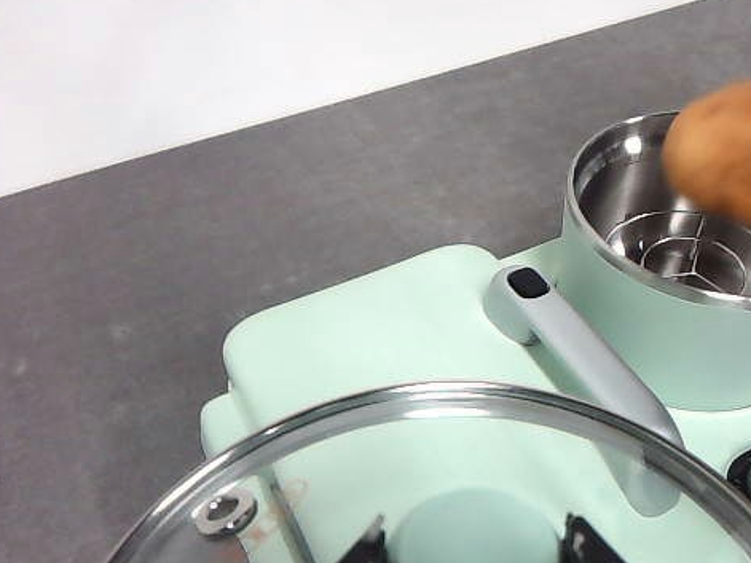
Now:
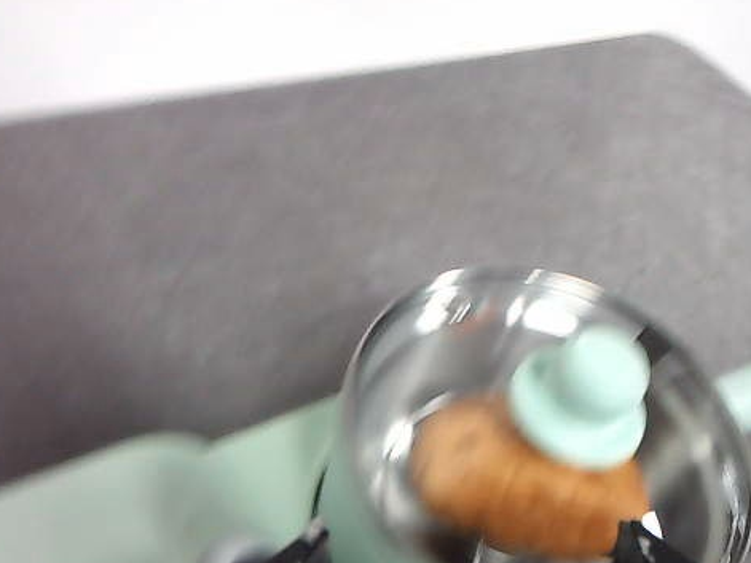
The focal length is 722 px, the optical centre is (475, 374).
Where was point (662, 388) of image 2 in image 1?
out of view
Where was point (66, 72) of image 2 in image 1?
[359, 73]
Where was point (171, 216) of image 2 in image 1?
[437, 156]
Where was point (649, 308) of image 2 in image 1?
out of view
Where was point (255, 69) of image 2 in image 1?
[484, 53]
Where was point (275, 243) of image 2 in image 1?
[510, 166]
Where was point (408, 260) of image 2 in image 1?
hidden
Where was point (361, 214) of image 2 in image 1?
[572, 140]
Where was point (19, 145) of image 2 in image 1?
[335, 126]
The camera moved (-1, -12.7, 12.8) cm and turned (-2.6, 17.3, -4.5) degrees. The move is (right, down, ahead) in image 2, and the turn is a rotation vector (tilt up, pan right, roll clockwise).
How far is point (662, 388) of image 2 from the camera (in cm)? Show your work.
Match in image 1: out of view, so can't triangulate
Depth by eye: about 31.4 cm
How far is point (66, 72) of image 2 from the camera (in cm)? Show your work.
Match in image 1: (359, 73)
Lens distortion: small
With the camera's turn undone = (359, 73) rotated by (2.6, -17.3, 4.5) degrees = (141, -17)
Parallax in y = -17 - 72 = -89 px
Pixels from centre = -17 - 374 = -391 px
Depth = (focal length * move down - pixels from centre * move ahead) / parallax = (722 * (-12.7) - (-391) * 12.8) / (-89) = (-9169.4 - (-5004.8)) / (-89) = -4164.6 / (-89) = 46.8 cm
